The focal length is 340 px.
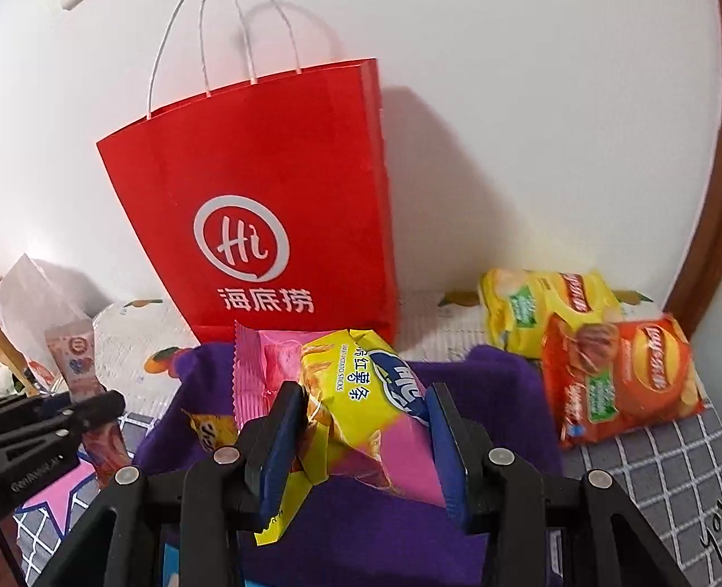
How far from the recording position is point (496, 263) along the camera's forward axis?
395mm

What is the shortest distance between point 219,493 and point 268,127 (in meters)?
0.206

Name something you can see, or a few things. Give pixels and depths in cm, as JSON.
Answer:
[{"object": "yellow-pink sweet-potato-stick bag", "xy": [363, 398], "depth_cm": 10.2}]

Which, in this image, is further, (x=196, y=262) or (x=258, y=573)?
(x=196, y=262)

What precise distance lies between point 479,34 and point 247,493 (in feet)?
1.182

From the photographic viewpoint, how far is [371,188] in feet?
0.734

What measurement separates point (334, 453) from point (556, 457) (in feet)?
0.653

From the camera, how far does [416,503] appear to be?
0.738 feet

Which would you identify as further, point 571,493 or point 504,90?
point 504,90

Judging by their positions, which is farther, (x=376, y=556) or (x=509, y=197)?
(x=509, y=197)

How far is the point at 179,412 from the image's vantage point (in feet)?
0.927

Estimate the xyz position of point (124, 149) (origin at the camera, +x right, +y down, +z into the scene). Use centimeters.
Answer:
(-18.8, -11.6, 20.7)

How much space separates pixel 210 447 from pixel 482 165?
367 millimetres

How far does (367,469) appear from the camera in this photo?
0.324 ft

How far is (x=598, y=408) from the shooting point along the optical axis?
0.742 ft

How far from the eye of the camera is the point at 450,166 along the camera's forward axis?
329 millimetres

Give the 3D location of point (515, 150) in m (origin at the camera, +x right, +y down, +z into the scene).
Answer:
(0.160, -0.150, 0.308)

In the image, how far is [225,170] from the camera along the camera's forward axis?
0.716 ft
